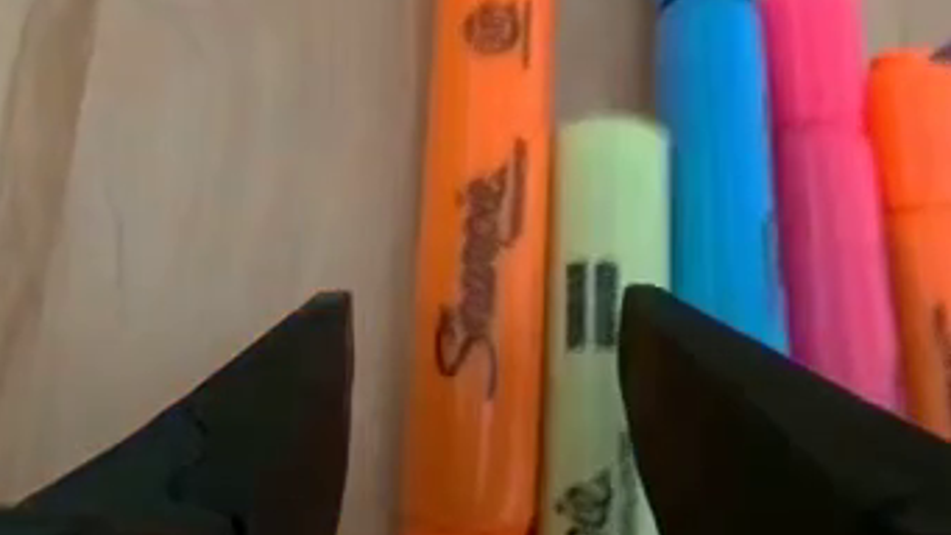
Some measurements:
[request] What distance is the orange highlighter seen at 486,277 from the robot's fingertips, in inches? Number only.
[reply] 0.2
